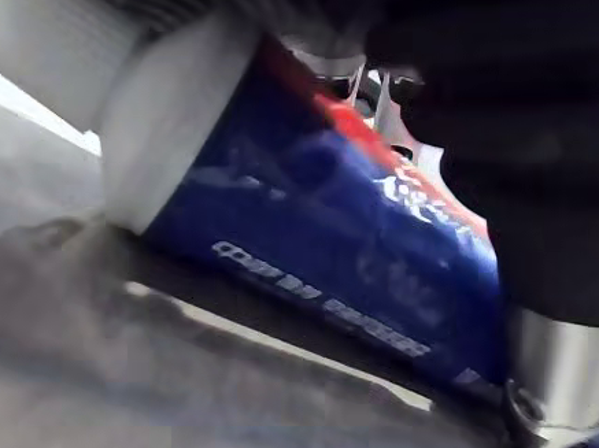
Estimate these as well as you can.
Which sits closer to the camera, the surface at (555, 76) or the surface at (17, 226), in this frame?
the surface at (555, 76)
Please estimate how far the surface at (70, 106) lies from the surface at (192, 407). (in millimetres) No need to be exact. Spell it out.
fifty-seven millimetres
Compare the depth of the surface at (192, 407) and the surface at (513, 391). Which is farther?
the surface at (513, 391)
Need depth of the surface at (70, 106) from the camera. (in millimetres) No need to be exact. Spell it out.
seventy-nine millimetres
